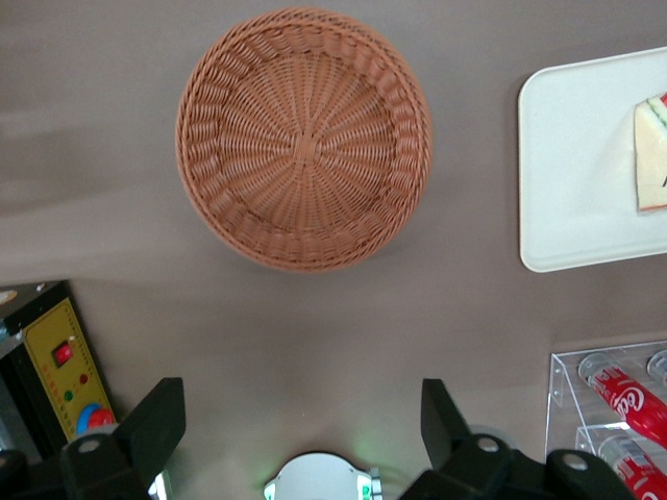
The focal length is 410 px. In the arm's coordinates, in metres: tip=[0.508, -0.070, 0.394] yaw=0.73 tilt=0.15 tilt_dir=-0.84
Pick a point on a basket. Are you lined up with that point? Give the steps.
Basket: at (303, 139)
Going straight down, the gripper lands at: (324, 202)
Error right in the image ≈ -0.024 m
Error up in the image ≈ 0.081 m
Image right, in the arm's axes = (cos(yaw), sin(yaw)) = (cos(0.73), sin(0.73)) = (0.745, 0.667)
Image up, in the arm's axes = (-sin(yaw), cos(yaw)) = (-0.667, 0.745)
Move = error right · image right + error up · image up = -0.024 · (0.745, 0.667) + 0.081 · (-0.667, 0.745) = (-0.072, 0.044) m
New position = tip + move = (0.508, -0.070) + (-0.072, 0.044) = (0.436, -0.026) m
Distance to move = √((-0.072)² + 0.044²) = 0.084 m
Lined up (within 0.02 m)? 0.084 ≥ 0.02, so no
